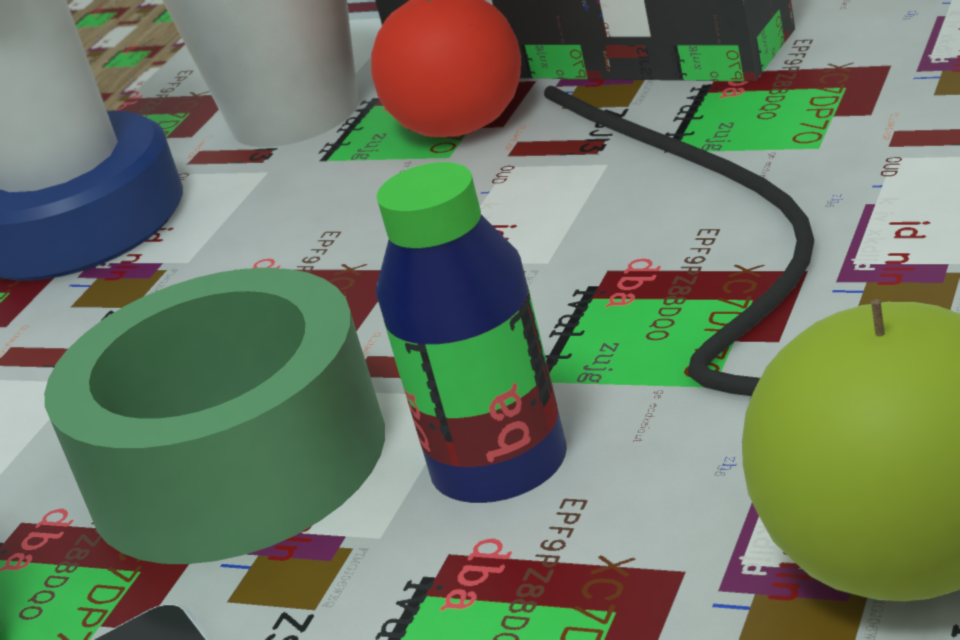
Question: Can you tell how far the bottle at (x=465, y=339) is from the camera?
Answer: Along the camera's viewing axis, the bottle at (x=465, y=339) is 0.563 m out.

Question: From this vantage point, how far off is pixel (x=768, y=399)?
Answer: Pixel (x=768, y=399) sits 0.497 m from the camera.

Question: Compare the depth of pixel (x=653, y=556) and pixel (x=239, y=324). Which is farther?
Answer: Looking at pixel (x=653, y=556) and pixel (x=239, y=324), the one further back is pixel (x=239, y=324).

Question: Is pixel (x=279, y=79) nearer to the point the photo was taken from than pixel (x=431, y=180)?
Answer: no

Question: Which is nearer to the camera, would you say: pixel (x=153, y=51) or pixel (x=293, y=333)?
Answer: Measured from the camera, the closer of pixel (x=153, y=51) and pixel (x=293, y=333) is pixel (x=293, y=333).

